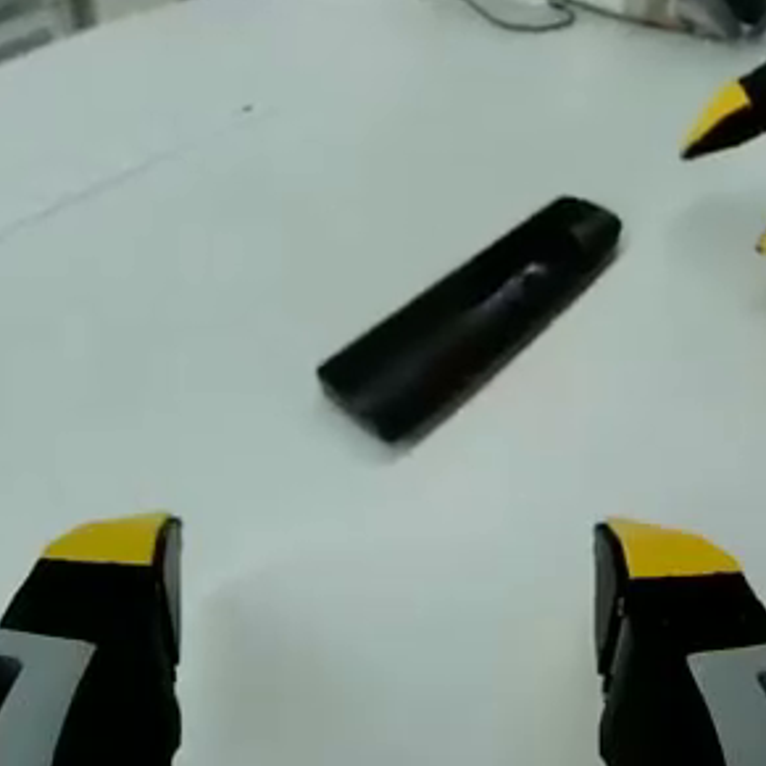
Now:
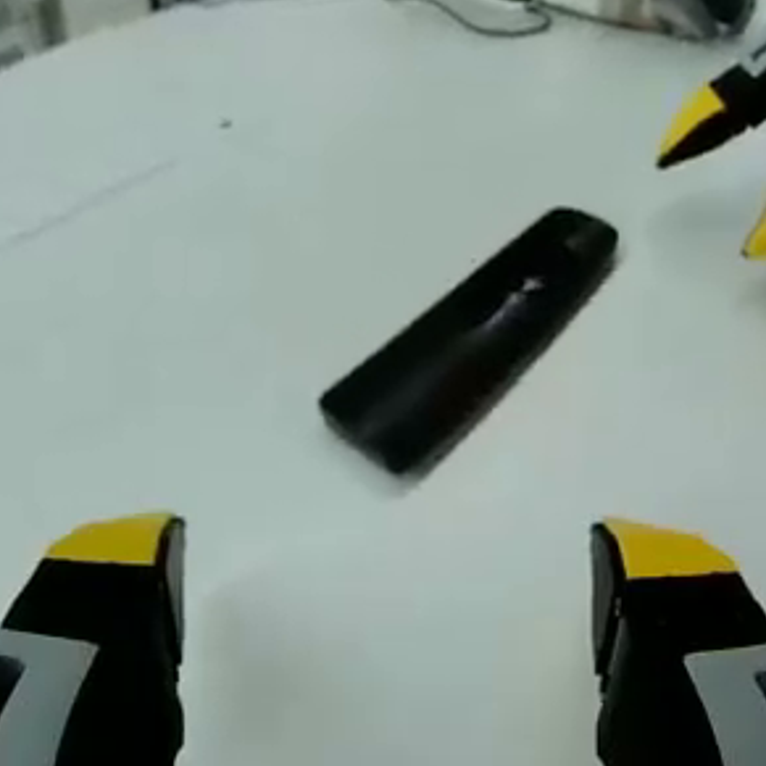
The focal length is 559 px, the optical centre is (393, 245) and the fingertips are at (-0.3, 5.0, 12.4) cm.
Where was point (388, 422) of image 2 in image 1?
[383, 397]
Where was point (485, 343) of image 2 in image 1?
[483, 324]
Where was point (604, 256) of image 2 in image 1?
[608, 245]
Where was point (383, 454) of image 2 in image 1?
[376, 423]
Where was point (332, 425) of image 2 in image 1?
[329, 393]
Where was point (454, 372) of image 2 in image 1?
[450, 351]
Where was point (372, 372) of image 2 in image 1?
[370, 346]
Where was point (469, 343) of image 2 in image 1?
[467, 323]
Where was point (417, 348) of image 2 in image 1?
[415, 327]
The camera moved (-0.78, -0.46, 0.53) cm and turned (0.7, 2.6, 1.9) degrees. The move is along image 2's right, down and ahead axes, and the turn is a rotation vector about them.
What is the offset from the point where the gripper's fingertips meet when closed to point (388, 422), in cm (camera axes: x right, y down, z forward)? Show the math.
Match in image 1: (383, 397)
Lens distortion: small
Without the rotation = (383, 397) rotated by (-0.7, -2.6, -1.9) degrees = (363, 405)
Shift in x = 363 - 388 = -25 px
Pixels from centre = 363 - 393 = -30 px
Depth = (focal length · move right - pixels from centre · move ahead) / shift = (559 · (-0.78) - (-30) · 0.53) / (-25) = (-436.02 - (-15.9)) / (-25) = -420.12 / (-25) = 16.8 cm
Right of the camera ≈ -0.2 cm
Down from the camera ≈ 5.5 cm
From the fingertips = (right, down, depth) - fingertips = (-0.2, 5.5, 16.8) - (-0.3, 5.0, 12.4) = (0.1, 0.5, 4.4) cm
Between the fingers? no
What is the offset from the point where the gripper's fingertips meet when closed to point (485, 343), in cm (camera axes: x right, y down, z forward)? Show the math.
Match in image 1: (483, 324)
Lens distortion: small
Without the rotation = (483, 324) rotated by (-0.7, -2.6, -1.9) degrees = (460, 328)
Shift in x = 460 - 485 = -25 px
Pixels from centre = 460 - 393 = 67 px
Depth = (focal length · move right - pixels from centre · move ahead) / shift = (559 · (-0.78) - 67 · 0.53) / (-25) = (-436.02 - 35.51) / (-25) = -471.53 / (-25) = 18.9 cm
Right of the camera = (x - centre x) · depth / focal length = (485 - 393) · 18.9 / 559 = 3.1 cm
Down from the camera = (y - centre y) · depth / focal length = (343 - 245) · 18.9 / 559 = 3.3 cm
From the fingertips = (right, down, depth) - fingertips = (3.1, 3.3, 18.9) - (-0.3, 5.0, 12.4) = (3.4, -1.7, 6.5) cm
Between the fingers? no
